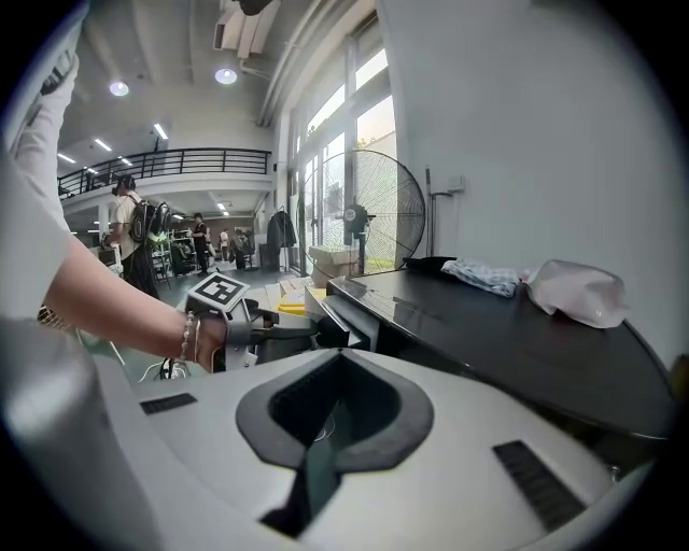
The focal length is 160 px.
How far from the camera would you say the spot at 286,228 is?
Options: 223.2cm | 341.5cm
341.5cm
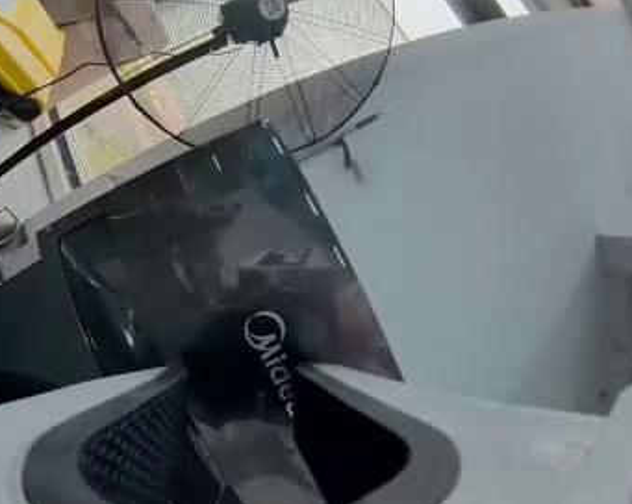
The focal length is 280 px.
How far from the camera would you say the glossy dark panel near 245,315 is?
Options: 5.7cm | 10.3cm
10.3cm
